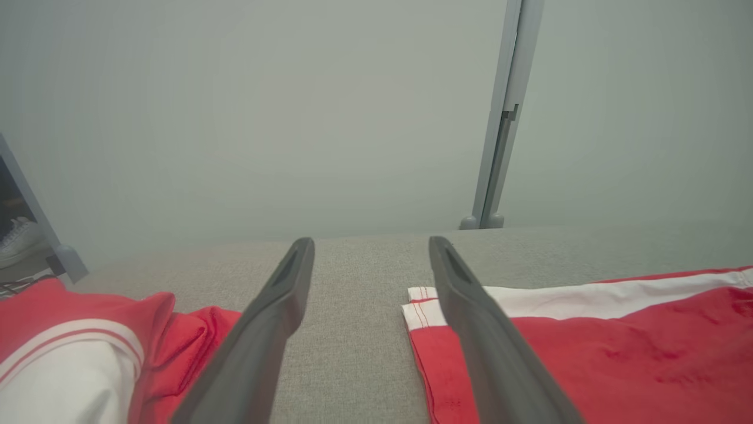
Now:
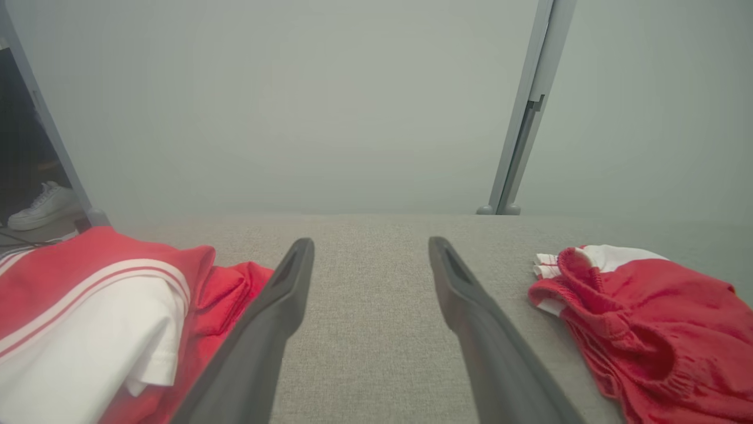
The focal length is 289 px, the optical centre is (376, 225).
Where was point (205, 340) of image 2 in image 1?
[162, 403]
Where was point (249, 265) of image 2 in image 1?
[212, 310]
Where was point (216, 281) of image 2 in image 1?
[175, 332]
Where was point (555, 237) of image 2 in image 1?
[540, 251]
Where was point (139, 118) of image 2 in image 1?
[105, 150]
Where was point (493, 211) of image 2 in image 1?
[477, 222]
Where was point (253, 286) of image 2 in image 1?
[217, 334]
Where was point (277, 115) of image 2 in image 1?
[249, 139]
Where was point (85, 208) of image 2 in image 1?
[53, 246]
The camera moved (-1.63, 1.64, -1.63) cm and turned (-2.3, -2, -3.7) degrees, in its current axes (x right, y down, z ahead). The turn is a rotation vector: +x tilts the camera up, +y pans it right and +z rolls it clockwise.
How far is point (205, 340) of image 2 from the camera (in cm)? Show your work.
In image 1: (162, 403)
Lens distortion: too large to triangulate
Estimated depth ~ 21.5 cm
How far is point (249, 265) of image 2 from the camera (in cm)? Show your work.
In image 1: (212, 310)
Lens distortion: small
Without the rotation = (212, 310) rotated by (2.3, 2, 3.7) degrees = (222, 286)
Shift in x = 222 - 249 = -27 px
Pixels from centre = 222 - 376 = -154 px
Depth = (focal length * move right - pixels from centre * move ahead) / shift = (289 * (-1.63) - (-154) * (-1.63)) / (-27) = (-471.07 - 251.02) / (-27) = -722.09 / (-27) = 26.7 cm
